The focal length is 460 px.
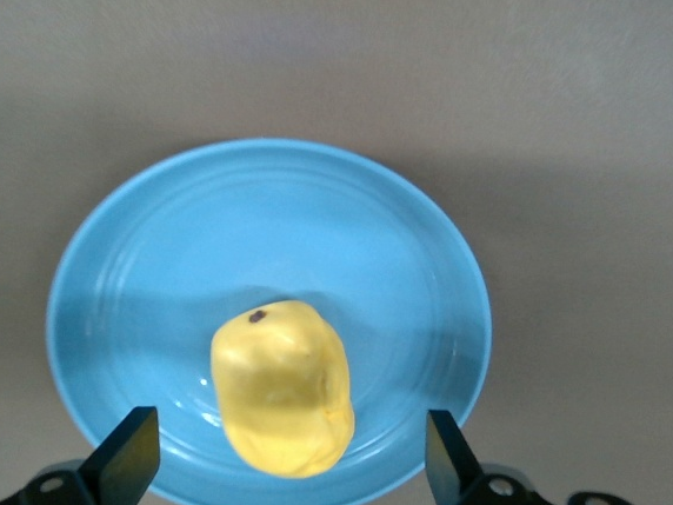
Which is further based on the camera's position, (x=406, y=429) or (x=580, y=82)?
(x=406, y=429)

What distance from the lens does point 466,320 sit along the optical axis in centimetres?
20.8

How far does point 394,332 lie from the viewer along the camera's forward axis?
0.219 meters

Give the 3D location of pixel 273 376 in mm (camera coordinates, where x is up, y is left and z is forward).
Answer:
(-50, 25, 182)

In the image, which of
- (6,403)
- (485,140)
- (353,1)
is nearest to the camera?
(353,1)

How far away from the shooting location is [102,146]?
0.620ft

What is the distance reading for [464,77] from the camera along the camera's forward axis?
0.629 feet

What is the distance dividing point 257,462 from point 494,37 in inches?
8.09

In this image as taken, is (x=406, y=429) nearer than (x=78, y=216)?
No

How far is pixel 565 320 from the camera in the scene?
235mm

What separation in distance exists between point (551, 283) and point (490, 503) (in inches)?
5.98

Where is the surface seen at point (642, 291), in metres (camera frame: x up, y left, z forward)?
(-0.020, -0.156, 0.232)

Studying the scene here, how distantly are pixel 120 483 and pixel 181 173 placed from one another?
0.361 ft

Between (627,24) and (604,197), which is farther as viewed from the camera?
(604,197)

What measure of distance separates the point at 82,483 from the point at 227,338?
0.277ft

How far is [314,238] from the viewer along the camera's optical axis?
7.97 inches

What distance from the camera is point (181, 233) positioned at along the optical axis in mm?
196

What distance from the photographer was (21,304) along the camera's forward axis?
20.9cm

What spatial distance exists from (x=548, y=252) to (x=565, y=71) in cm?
8.2

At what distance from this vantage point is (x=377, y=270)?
0.683 feet

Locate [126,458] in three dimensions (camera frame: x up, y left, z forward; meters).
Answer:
(-0.057, 0.058, 0.124)

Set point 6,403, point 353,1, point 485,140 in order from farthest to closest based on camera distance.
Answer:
point 6,403
point 485,140
point 353,1
